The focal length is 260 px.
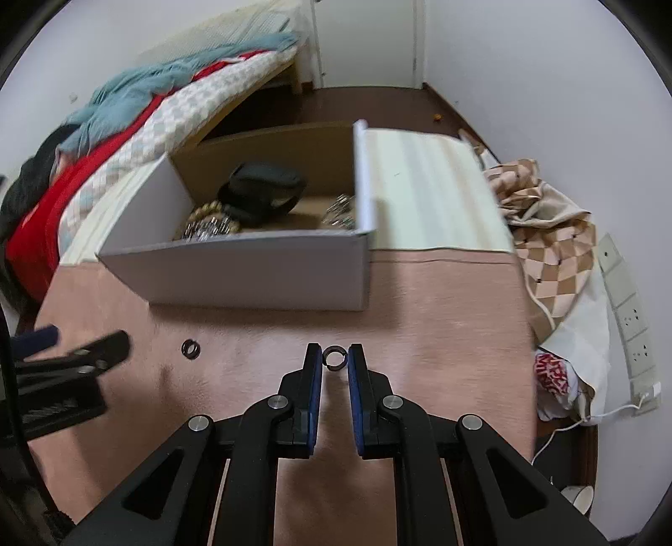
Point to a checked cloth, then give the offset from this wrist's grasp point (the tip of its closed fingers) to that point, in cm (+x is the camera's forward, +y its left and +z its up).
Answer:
(545, 235), offset (33.7, -51.7, 15.8)

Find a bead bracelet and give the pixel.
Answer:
(210, 210)

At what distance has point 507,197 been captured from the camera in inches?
19.30

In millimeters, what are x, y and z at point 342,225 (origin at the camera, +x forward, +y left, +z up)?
(203, -7, 48)

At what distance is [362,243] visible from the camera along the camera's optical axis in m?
0.11

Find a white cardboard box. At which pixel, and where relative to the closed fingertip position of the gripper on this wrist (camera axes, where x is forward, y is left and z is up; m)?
[252,277], offset (0.007, 0.045, 0.041)

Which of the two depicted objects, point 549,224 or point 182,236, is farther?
point 549,224

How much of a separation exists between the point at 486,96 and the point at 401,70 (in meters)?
1.17

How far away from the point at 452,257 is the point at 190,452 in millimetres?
192

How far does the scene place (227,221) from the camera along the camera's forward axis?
210mm

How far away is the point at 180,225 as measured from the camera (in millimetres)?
217

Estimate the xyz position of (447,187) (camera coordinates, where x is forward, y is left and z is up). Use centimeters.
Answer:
(22.0, -10.9, 9.4)

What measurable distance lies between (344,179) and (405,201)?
57 mm

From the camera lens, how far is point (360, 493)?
0.10 metres

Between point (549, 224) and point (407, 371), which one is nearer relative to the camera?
point (407, 371)

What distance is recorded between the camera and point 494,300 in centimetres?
15.8

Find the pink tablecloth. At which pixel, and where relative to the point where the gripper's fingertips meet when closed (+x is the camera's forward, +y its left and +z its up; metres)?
(440,327), offset (0.023, -0.066, 0.010)

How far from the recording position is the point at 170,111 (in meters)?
0.49

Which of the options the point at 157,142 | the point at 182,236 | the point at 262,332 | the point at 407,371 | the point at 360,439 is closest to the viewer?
the point at 360,439

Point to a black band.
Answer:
(263, 189)

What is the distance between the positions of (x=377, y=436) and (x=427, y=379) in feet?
0.28

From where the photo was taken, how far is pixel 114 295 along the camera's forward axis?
189mm

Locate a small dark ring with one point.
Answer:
(334, 357)
